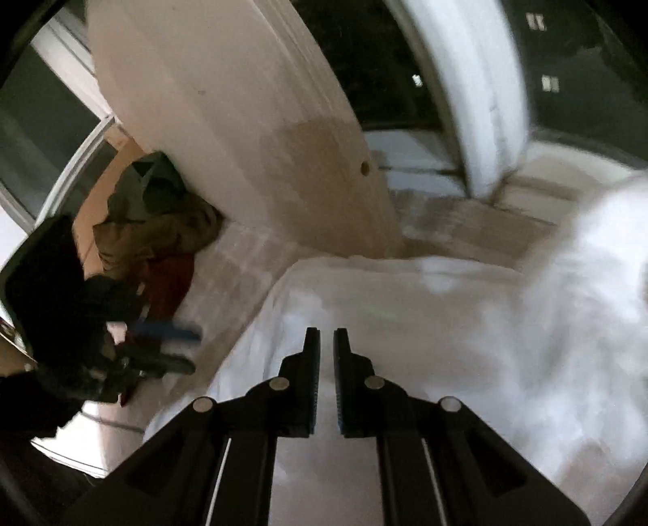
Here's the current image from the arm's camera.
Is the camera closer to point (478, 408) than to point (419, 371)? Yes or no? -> yes
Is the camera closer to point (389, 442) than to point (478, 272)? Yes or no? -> yes
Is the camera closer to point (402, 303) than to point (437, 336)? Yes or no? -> no
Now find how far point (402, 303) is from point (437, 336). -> 1.1in
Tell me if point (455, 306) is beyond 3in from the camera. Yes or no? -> yes
